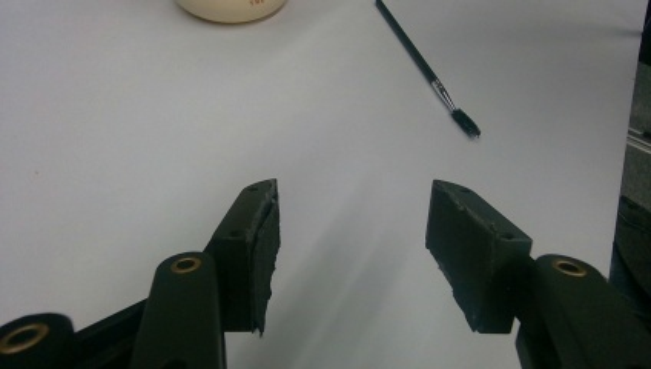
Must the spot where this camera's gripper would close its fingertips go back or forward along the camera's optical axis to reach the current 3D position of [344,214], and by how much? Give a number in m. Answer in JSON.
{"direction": "forward", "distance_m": 0.079}

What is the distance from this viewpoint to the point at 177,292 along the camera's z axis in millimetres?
61

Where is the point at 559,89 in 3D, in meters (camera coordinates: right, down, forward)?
(0.188, -0.076, 0.265)

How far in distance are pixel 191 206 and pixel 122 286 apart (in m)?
0.051

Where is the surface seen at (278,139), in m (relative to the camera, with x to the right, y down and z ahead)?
(-0.031, -0.029, 0.216)

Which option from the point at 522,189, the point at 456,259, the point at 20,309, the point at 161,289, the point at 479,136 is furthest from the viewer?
the point at 479,136

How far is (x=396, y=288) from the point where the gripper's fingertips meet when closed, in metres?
0.079

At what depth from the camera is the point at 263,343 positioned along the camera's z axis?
0.504 ft

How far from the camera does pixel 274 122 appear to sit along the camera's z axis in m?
0.224

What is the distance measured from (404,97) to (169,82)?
0.556 ft

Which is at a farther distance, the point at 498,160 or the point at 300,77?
the point at 300,77

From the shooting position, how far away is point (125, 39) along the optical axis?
0.255m

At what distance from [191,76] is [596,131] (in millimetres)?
300

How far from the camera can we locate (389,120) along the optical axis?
23.3cm

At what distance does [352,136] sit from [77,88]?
0.190 m

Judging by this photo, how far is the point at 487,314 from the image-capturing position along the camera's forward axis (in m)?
0.076

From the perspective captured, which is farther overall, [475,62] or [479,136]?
[475,62]

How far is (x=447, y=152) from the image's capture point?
22.2 centimetres

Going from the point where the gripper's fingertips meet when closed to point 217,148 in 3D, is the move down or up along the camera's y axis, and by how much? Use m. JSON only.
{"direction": "up", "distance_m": 0.030}

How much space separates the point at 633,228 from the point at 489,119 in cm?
21.7

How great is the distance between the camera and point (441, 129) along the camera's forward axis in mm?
232

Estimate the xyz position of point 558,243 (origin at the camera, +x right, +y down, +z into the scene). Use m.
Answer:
(0.136, 0.035, 0.194)

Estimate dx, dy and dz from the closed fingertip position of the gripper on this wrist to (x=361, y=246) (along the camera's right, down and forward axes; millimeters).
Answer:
(10, 26, 69)

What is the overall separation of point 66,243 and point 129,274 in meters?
0.039

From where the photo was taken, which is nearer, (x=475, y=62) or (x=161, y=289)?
(x=161, y=289)

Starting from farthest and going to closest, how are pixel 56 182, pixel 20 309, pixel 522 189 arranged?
1. pixel 522 189
2. pixel 56 182
3. pixel 20 309

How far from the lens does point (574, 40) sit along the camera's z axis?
303 millimetres
